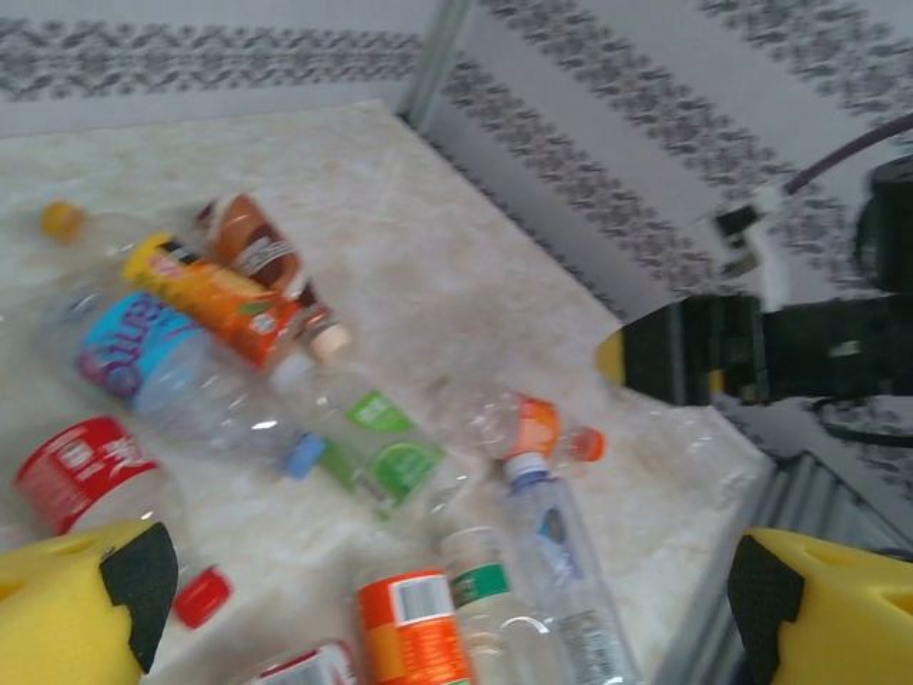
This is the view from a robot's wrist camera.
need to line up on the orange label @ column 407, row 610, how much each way 25 mm left, then 205 mm down
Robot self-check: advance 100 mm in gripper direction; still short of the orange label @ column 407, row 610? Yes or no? yes
